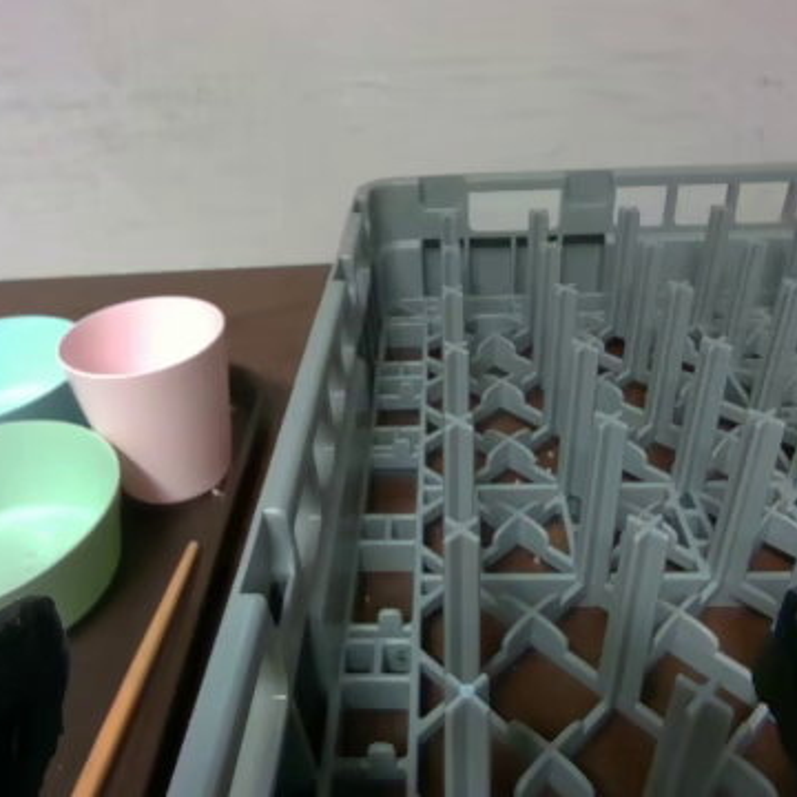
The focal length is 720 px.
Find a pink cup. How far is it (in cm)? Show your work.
Pixel: (140, 350)
Endpoints: (140, 300), (153, 501)
Apparent span = sqrt((153 - 140)^2 + (501 - 300)^2) = 201 px
Actual span: about 10.0 cm
Distance from the camera = focal length * actual span / apparent span = 720 * 10.0 / 201 = 35.8 cm
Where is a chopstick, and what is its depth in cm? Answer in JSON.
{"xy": [131, 687], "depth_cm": 26.5}
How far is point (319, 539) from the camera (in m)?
0.240
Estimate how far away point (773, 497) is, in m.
0.320
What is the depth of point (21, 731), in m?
0.086
